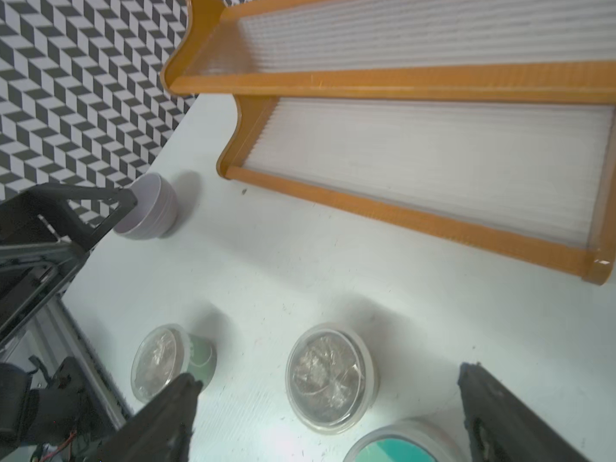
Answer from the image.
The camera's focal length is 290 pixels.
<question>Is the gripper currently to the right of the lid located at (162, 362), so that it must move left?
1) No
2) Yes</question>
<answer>2) Yes</answer>
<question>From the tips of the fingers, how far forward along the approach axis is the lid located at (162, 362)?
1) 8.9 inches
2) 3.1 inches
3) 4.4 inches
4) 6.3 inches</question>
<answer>4) 6.3 inches</answer>
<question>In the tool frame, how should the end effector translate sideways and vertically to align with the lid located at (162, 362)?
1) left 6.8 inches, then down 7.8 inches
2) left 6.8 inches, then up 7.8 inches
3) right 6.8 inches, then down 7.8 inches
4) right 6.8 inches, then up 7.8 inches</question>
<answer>1) left 6.8 inches, then down 7.8 inches</answer>
